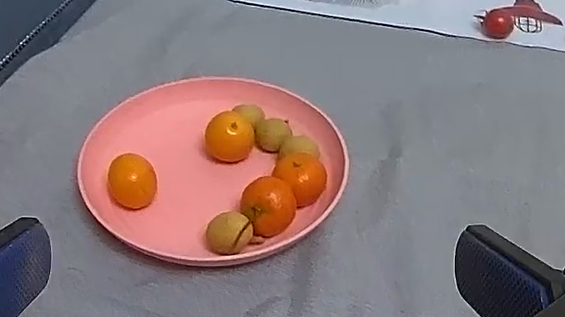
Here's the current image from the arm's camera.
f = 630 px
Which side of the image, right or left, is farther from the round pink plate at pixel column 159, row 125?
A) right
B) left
A
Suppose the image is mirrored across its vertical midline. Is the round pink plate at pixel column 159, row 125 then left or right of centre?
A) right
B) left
A
